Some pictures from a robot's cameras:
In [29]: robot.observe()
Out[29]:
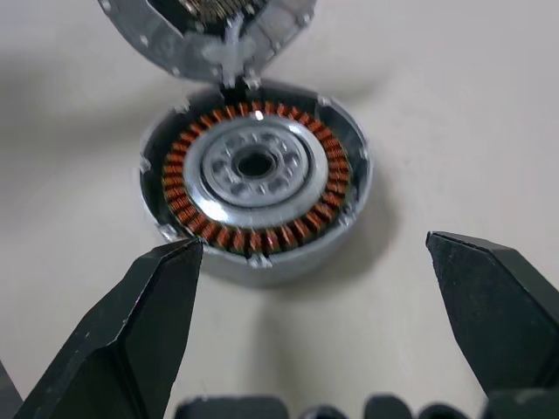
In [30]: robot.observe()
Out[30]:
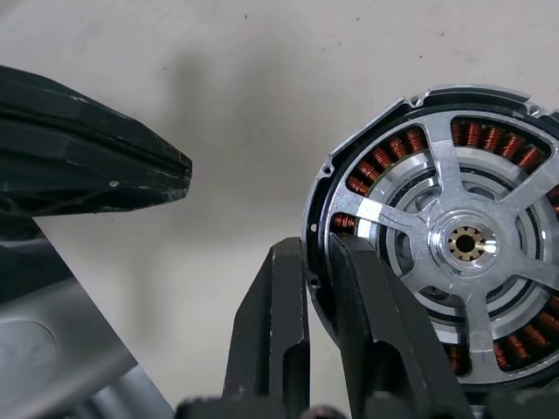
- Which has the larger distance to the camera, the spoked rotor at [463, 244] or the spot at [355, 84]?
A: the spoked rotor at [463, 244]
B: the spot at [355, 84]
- B
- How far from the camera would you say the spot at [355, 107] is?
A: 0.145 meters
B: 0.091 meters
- A
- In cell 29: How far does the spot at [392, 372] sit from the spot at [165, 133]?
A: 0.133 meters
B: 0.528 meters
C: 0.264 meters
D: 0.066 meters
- A
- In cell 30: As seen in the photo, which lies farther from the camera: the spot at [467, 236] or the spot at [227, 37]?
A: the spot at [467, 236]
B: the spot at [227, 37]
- B
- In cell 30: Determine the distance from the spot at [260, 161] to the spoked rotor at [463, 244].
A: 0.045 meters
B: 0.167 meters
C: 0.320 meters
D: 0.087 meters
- D
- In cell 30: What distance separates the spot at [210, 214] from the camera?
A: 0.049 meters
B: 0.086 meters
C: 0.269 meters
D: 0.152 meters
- D
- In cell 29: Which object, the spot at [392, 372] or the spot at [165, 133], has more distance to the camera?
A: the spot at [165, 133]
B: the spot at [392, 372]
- A
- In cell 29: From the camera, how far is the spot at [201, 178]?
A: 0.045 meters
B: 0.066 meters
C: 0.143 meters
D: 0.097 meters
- C
